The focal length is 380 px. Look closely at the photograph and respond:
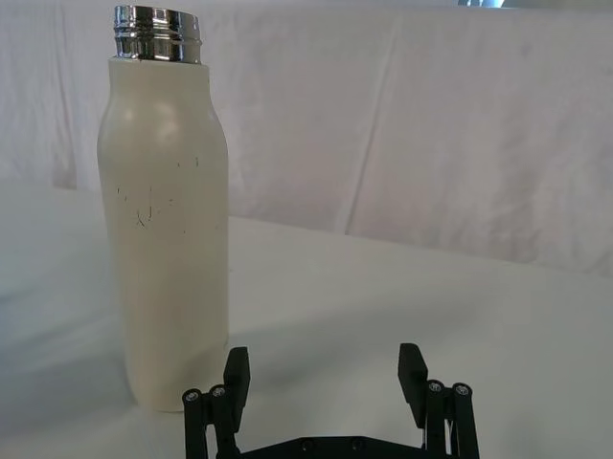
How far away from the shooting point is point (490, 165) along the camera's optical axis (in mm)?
508

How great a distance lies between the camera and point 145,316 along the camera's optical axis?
0.207 meters

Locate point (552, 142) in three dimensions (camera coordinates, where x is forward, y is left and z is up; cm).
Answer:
(48.1, -31.0, 11.9)

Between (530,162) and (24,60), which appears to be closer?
(530,162)

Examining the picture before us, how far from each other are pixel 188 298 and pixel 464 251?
455mm

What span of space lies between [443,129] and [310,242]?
236 mm

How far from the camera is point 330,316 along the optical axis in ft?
1.159

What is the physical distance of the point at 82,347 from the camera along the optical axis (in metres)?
0.290

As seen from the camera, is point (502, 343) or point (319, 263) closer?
point (502, 343)

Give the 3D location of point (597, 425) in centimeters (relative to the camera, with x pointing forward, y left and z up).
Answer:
(25.2, -19.3, -12.8)

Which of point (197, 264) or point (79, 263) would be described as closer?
point (197, 264)

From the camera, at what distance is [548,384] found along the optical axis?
0.934 ft

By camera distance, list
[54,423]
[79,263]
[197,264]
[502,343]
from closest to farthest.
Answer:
[197,264], [54,423], [502,343], [79,263]

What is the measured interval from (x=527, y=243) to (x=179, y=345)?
0.495 metres

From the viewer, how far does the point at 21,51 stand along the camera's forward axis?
63.6 centimetres

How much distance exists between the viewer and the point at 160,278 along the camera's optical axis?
7.76 inches

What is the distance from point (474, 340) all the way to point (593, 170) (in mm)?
317

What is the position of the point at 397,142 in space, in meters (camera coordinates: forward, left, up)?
(0.528, -0.121, 0.132)

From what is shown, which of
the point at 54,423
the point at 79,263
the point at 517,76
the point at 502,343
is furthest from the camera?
the point at 517,76

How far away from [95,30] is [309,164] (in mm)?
404

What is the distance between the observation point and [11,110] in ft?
2.234

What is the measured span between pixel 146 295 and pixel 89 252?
0.975 ft

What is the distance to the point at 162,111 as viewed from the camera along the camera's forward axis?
0.560ft
